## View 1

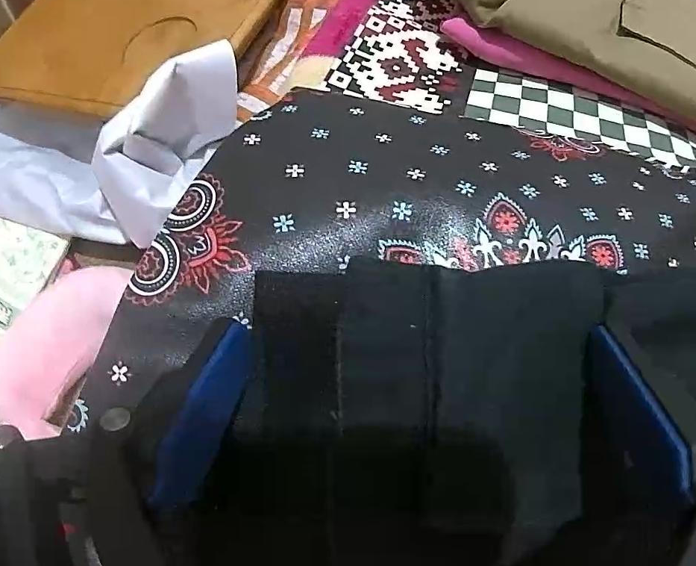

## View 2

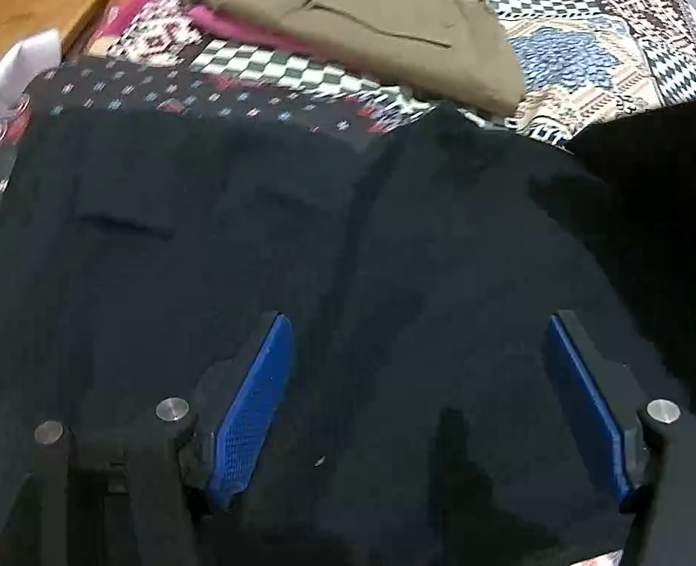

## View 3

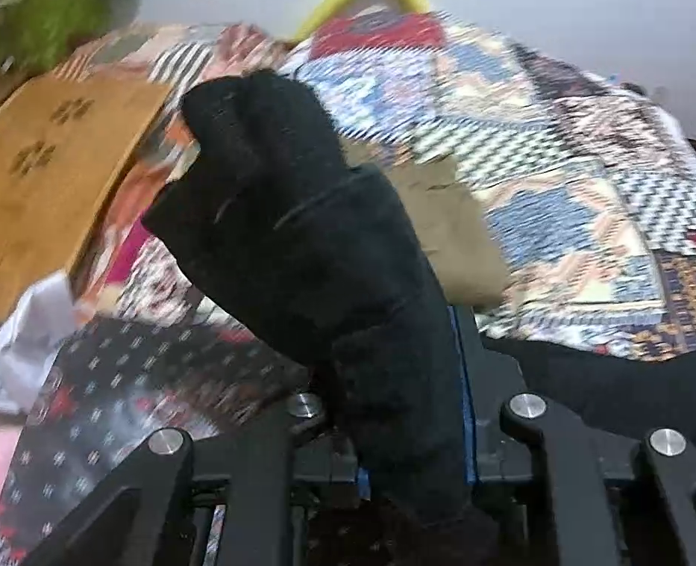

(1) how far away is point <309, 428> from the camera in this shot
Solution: I'd say 0.081 m.
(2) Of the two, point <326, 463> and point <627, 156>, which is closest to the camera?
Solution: Point <326, 463>, it seems.
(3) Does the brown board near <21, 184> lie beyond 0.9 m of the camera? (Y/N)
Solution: N
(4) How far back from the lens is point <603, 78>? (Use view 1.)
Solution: I'd estimate 0.204 m.
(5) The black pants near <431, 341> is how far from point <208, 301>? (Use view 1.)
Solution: It's about 0.060 m.
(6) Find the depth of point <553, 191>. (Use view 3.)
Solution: Close to 0.468 m.
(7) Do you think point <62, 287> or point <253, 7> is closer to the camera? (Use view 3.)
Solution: Point <62, 287> is closest.
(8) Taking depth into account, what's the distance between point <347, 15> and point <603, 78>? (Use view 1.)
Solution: That's roughly 0.158 m.
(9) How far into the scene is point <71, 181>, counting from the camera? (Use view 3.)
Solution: 0.529 m.
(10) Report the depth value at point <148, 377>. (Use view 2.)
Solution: The camera is 0.163 m from point <148, 377>.
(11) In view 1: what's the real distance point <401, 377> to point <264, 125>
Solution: Approximately 0.104 m.
